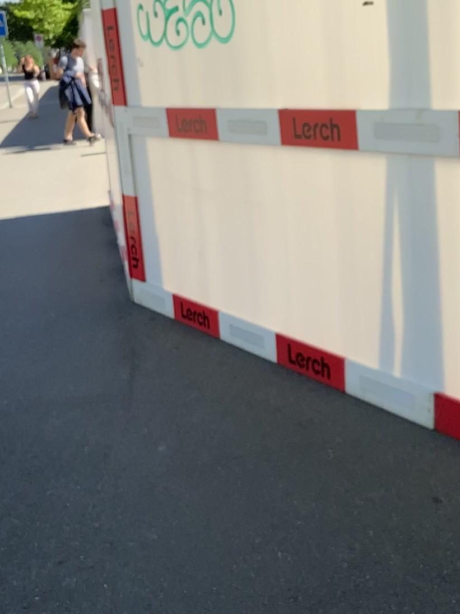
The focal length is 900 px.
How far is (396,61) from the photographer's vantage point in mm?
3002

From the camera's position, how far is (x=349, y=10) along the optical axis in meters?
3.15

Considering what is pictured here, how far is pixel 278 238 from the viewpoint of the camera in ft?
12.8

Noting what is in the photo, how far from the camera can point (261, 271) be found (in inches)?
161

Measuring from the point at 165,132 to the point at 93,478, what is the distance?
2.08 m

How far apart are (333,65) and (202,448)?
1472mm

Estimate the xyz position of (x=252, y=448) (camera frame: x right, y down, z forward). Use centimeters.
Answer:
(8, 51, 325)

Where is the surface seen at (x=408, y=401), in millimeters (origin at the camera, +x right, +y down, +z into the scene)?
(666, 354, 3368)

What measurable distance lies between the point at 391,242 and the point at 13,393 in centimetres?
181

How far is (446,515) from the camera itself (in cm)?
266

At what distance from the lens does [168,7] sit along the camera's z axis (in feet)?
13.9

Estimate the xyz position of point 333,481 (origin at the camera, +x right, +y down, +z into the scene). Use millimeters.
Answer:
(335, 568, 2941)

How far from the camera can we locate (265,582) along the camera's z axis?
243 cm

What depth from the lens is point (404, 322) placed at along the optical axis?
10.8 ft

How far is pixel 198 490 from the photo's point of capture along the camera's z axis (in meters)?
2.96
